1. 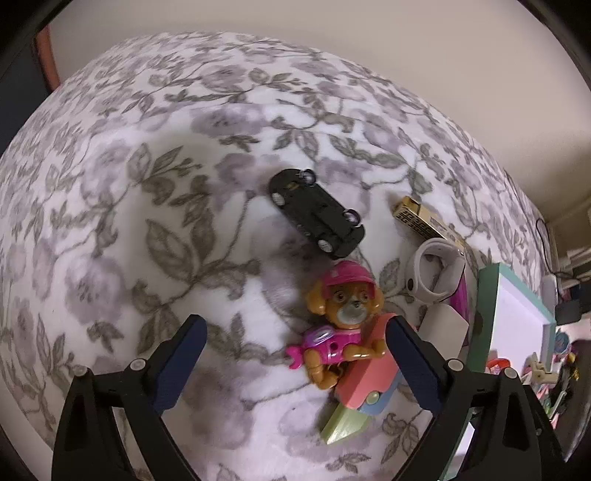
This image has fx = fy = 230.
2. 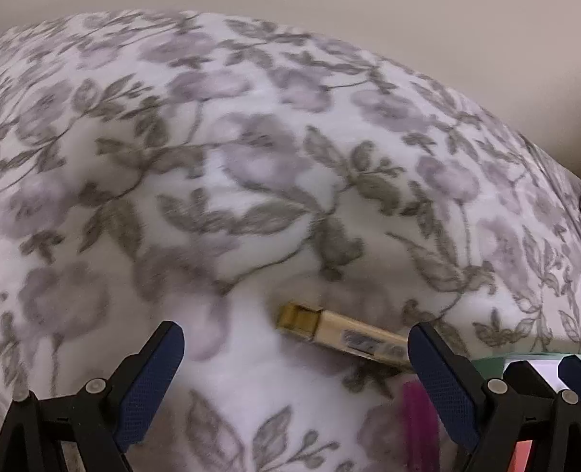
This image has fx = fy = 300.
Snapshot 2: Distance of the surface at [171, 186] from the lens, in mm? 164 millimeters
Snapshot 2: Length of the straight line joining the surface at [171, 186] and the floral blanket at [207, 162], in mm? 27 millimeters
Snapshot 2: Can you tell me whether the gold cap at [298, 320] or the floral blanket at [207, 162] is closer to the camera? The gold cap
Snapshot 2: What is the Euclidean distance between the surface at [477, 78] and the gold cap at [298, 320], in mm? 376 millimeters
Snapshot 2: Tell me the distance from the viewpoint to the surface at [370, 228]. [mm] 181 millimeters
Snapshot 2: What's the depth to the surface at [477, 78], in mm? 288 millimeters
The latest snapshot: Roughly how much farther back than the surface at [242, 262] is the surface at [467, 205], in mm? 54 millimeters
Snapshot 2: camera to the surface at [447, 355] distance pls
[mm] 84 millimeters
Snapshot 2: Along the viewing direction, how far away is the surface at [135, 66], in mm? 210 millimeters
